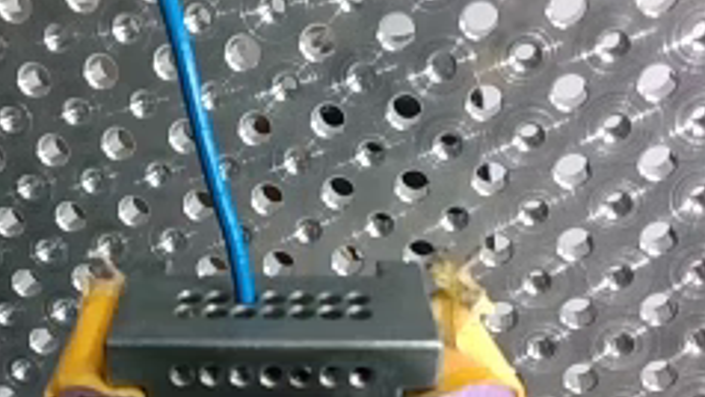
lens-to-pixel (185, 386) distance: 109 millimeters
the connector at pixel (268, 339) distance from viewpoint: 106 millimeters
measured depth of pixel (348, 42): 231 millimeters
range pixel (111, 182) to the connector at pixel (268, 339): 157 millimeters
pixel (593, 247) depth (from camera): 241 millimeters
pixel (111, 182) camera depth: 250 millimeters
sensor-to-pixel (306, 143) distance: 240 millimeters
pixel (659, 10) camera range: 221 millimeters
